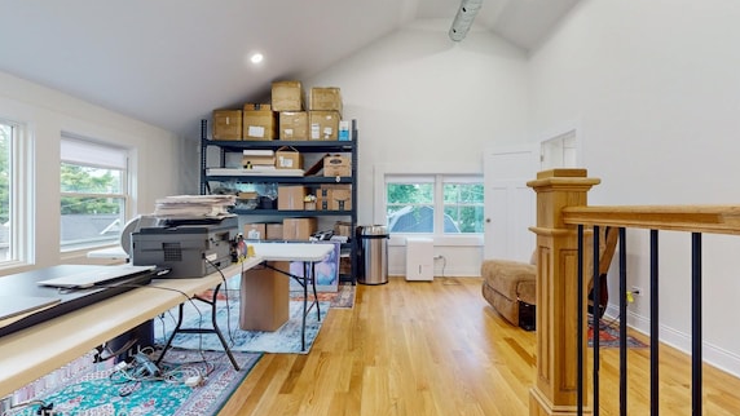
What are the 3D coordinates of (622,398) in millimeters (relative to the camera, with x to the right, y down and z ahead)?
(691, 521, 953)

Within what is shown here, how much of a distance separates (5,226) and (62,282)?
2.30 meters

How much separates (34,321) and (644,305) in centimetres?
371

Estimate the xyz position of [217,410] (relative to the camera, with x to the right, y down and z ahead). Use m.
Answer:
(-0.77, 1.02, 1.77)

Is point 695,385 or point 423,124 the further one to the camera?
point 423,124

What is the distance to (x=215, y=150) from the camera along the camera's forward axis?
4978 millimetres

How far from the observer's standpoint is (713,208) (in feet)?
2.20

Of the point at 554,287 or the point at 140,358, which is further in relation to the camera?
the point at 140,358

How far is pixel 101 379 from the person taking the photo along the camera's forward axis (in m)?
2.04

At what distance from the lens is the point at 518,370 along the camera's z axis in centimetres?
221

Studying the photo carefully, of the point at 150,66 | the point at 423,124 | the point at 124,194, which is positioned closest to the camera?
the point at 150,66

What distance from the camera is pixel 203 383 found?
2.03 metres

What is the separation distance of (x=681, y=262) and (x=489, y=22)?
12.7 feet

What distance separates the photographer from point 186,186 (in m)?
5.00

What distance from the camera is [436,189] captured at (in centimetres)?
513

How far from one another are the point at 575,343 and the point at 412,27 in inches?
195

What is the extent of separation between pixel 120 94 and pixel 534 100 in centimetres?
486

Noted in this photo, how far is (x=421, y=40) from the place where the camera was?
507 centimetres

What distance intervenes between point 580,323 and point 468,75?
458cm

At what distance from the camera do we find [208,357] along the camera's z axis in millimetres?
2364

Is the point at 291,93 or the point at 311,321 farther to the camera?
the point at 291,93

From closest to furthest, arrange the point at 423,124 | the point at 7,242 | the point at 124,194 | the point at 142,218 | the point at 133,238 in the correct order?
the point at 133,238 → the point at 142,218 → the point at 7,242 → the point at 124,194 → the point at 423,124

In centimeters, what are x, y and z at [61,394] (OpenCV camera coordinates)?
(-163, 99, 186)
